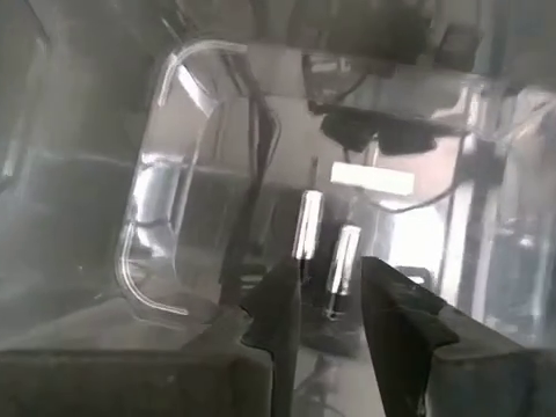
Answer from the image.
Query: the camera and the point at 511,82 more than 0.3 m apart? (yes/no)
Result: No
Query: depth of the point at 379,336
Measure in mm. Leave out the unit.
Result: 86
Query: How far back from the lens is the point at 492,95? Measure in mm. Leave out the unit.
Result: 187
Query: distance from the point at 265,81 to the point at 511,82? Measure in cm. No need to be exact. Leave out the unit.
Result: 13
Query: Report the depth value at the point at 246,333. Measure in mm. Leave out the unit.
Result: 64
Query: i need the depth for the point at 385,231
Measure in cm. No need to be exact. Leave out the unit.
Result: 18
